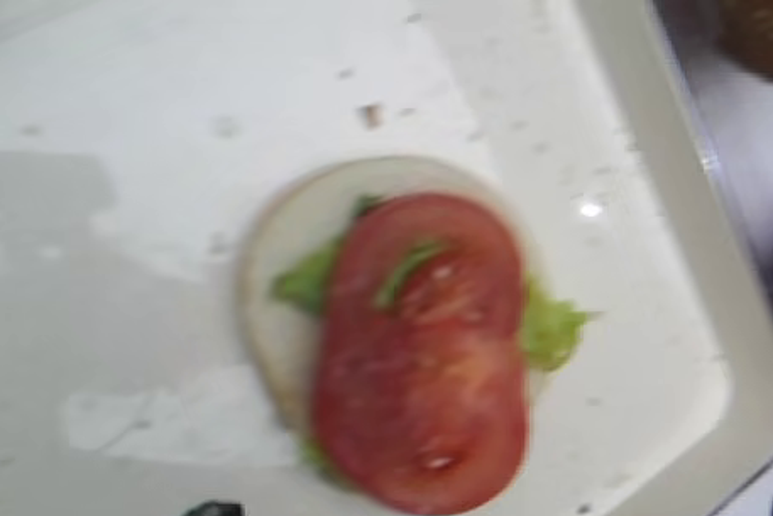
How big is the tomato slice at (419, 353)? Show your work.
Actual span ≈ 8.7 cm
Edges: (419, 195), (419, 513)
Span in the image = 513 - 195 = 318 px
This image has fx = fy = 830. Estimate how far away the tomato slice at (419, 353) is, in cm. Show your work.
Distance from the camera = focal length * actual span / span in the image = 830 * 8.7 / 318 = 22.7 cm
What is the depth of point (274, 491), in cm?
24.1
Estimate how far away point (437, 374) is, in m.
0.23
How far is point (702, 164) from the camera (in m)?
0.27
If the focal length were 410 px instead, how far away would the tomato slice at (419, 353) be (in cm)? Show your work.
Distance from the camera = focal length * actual span / span in the image = 410 * 8.7 / 318 = 11.2 cm
